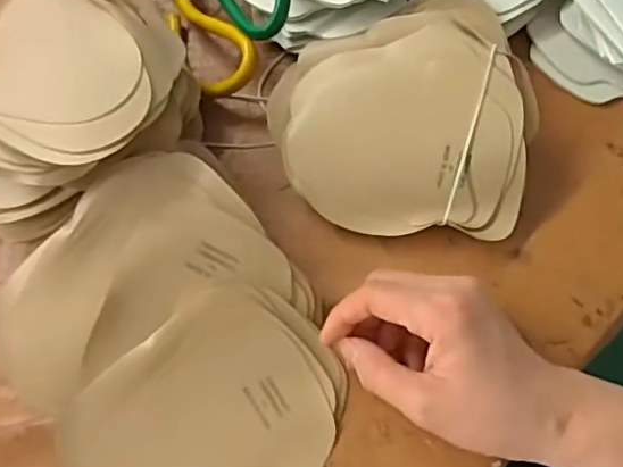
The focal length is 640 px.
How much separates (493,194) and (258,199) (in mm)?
154

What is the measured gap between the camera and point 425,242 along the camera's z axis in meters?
0.409

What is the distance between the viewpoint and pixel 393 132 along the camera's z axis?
1.283ft

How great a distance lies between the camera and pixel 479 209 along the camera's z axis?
0.393 metres

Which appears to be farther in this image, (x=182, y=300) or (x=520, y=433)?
(x=182, y=300)

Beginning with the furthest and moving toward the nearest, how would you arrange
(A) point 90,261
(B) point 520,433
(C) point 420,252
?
(C) point 420,252 > (A) point 90,261 > (B) point 520,433

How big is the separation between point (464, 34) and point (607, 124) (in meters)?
0.127

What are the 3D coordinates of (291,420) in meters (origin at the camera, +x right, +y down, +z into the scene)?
(-0.010, 0.104, 0.381)

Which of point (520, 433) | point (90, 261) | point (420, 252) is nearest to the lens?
point (520, 433)

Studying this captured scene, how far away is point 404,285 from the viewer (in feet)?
1.107

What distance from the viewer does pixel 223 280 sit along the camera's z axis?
375 millimetres

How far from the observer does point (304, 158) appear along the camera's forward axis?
1.314 ft

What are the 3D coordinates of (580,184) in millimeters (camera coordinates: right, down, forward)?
(177, -32, 406)

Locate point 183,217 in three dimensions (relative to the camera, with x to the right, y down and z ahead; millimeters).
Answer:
(-71, -10, 375)

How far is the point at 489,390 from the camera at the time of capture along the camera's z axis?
0.320 meters

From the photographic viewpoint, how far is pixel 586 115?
1.380 ft

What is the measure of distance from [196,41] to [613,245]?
0.328 m

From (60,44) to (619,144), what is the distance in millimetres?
358

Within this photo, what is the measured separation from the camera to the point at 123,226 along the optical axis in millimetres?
372

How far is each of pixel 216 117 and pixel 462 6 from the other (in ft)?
0.612

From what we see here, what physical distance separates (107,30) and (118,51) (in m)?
0.015

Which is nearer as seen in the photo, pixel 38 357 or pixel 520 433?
pixel 520 433

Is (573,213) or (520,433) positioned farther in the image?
(573,213)
